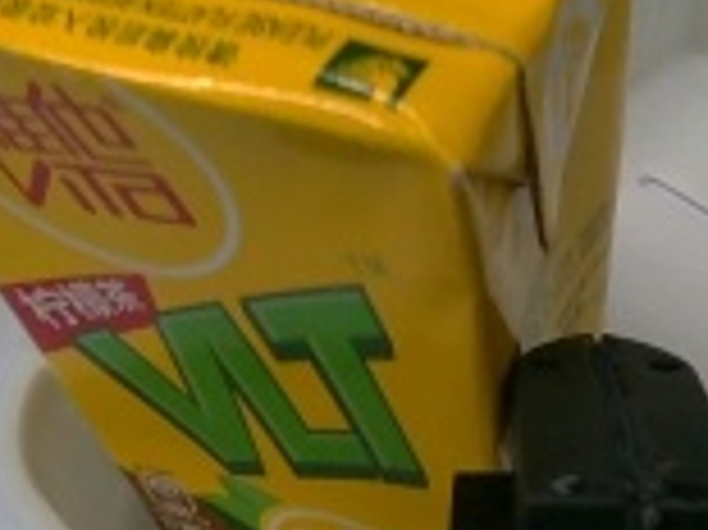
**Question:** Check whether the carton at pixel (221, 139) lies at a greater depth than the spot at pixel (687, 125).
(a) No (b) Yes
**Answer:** a

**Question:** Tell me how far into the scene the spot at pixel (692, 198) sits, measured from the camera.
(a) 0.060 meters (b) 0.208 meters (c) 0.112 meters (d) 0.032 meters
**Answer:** b

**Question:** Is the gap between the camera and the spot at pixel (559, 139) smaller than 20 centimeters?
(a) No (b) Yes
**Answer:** b

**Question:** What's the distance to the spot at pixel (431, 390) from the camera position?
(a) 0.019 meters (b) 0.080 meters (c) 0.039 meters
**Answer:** b

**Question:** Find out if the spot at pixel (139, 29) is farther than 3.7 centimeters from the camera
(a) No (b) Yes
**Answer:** b

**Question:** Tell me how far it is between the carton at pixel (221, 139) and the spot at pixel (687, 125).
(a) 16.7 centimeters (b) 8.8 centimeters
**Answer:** a

